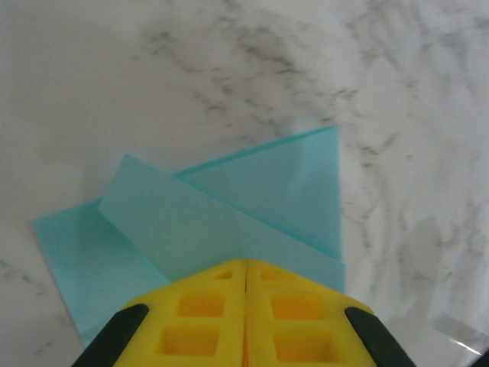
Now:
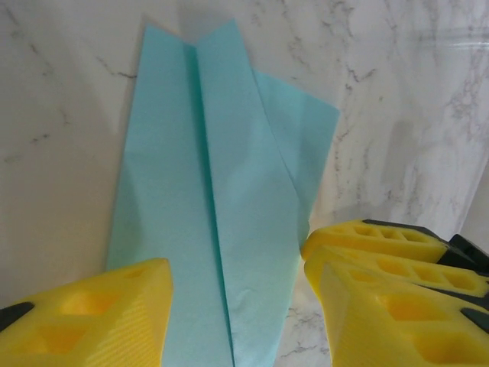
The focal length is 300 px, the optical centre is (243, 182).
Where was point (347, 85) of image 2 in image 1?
[363, 163]
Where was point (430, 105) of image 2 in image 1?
[473, 135]
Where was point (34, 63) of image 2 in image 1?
[30, 291]
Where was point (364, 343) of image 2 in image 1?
on the gripper
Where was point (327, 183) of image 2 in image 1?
[357, 263]
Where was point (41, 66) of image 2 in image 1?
[36, 290]
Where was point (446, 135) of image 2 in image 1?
out of view
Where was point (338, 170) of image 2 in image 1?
[368, 245]
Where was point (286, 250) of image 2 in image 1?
moved
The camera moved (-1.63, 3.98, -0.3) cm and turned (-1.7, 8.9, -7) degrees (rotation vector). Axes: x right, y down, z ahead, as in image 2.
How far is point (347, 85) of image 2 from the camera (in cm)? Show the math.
Match in image 1: (363, 163)
Lens distortion: small
Corrected for the turn = (363, 163) rotated by (1.7, -8.9, 7) degrees = (314, 167)
Disparity in y = 167 - 85 = 82 px
Pixels from centre = 167 - 182 = -15 px
Depth = (focal length * move down - pixels from centre * move ahead) / disparity = (300 * 3.98 - (-15) * (-0.3)) / 82 = (1194 - 4.5) / 82 = 1189.5 / 82 = 14.5 cm
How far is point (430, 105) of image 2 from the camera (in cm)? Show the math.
Match in image 1: (473, 135)
Lens distortion: small
Corrected for the turn = (473, 135) rotated by (1.7, -8.9, 7) degrees = (411, 154)
Disparity in y = 154 - 105 = 49 px
Pixels from centre = 154 - 182 = -28 px
Depth = (focal length * move down - pixels from centre * move ahead) / disparity = (300 * 3.98 - (-28) * (-0.3)) / 49 = (1194 - 8.4) / 49 = 1185.6 / 49 = 24.2 cm
